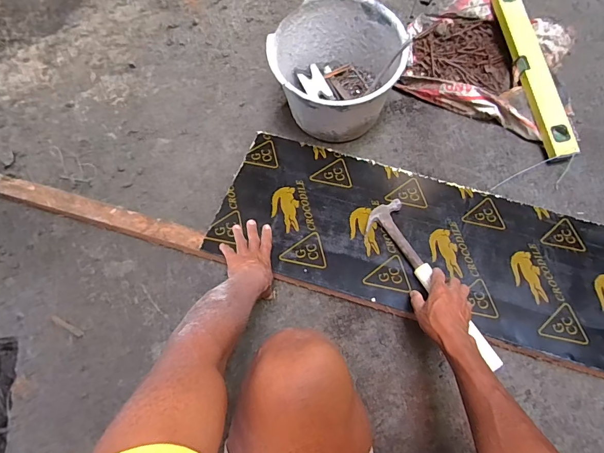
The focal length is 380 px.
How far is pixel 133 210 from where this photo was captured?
829mm

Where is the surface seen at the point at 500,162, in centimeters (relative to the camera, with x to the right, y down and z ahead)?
(46.9, -15.2, 84.7)

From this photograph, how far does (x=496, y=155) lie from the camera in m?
0.854

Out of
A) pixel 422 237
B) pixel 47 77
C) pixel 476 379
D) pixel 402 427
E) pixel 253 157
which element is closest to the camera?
pixel 476 379

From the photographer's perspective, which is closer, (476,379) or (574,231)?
(476,379)

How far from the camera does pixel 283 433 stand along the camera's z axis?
0.364 m

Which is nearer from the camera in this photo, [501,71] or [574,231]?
[574,231]

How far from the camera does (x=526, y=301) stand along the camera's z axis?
0.700 meters

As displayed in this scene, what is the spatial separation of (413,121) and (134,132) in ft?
2.205

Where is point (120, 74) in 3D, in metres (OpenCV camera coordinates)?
(-0.448, -0.381, 0.990)

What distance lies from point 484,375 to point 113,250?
0.751 m

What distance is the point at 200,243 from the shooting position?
0.780m

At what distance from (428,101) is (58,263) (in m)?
0.901

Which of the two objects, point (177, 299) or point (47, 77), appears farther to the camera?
point (47, 77)

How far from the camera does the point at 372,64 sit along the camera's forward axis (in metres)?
0.874

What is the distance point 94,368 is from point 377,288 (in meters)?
0.566

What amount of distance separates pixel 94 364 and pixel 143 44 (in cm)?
77.2

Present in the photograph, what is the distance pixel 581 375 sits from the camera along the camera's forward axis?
2.241 ft

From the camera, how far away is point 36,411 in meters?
0.746

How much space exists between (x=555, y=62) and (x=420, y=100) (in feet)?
1.136

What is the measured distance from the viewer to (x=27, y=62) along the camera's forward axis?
3.332 feet

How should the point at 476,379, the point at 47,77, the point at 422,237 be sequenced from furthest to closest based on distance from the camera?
the point at 47,77 > the point at 422,237 > the point at 476,379

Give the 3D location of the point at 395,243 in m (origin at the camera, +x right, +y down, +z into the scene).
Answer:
(0.191, 0.035, 0.748)
